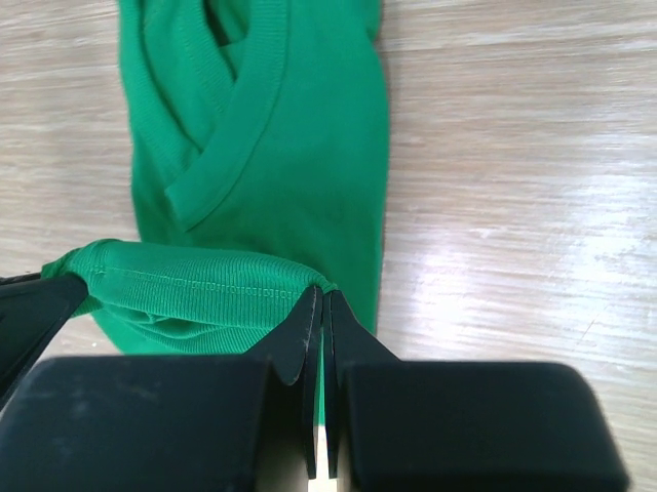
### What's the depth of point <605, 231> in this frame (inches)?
approx. 7.3 inches

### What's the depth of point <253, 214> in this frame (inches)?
approx. 9.3 inches

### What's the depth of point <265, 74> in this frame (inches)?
approx. 8.1 inches

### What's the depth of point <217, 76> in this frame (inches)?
approx. 8.6 inches

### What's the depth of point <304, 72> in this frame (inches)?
approx. 7.9 inches

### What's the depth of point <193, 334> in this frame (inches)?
approx. 7.3 inches

